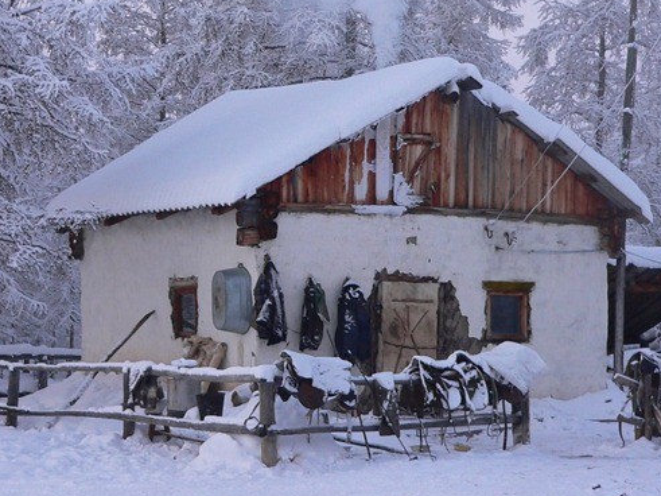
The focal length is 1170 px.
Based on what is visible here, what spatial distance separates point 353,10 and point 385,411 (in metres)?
16.0

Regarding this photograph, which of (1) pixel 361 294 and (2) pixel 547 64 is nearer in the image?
(1) pixel 361 294

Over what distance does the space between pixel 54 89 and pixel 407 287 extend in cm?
584

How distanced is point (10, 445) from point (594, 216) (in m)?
10.5

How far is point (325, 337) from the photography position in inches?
655

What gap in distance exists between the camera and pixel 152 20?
32236mm

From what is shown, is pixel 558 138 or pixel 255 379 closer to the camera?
pixel 255 379

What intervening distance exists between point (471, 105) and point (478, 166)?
0.96 metres

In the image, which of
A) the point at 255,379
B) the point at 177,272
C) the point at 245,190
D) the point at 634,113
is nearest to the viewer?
the point at 255,379

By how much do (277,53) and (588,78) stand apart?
8825mm

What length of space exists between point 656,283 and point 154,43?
1611 centimetres

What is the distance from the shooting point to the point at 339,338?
1651 cm

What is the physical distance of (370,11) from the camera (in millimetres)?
26782

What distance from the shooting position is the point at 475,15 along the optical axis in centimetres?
2913

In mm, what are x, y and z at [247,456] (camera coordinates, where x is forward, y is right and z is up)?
(12525, -883, -2203)

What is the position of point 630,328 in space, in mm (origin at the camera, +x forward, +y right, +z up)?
(24433, 6290, -1678)

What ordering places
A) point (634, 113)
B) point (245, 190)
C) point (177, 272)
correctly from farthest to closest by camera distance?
1. point (634, 113)
2. point (177, 272)
3. point (245, 190)

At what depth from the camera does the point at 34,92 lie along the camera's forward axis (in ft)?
50.3

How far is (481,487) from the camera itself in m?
11.2

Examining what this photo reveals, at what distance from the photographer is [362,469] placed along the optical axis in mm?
12439

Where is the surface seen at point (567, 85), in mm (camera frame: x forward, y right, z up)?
(31219, 6388, 4370)

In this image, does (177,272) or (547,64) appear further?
(547,64)

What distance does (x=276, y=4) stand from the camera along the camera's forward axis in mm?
27634
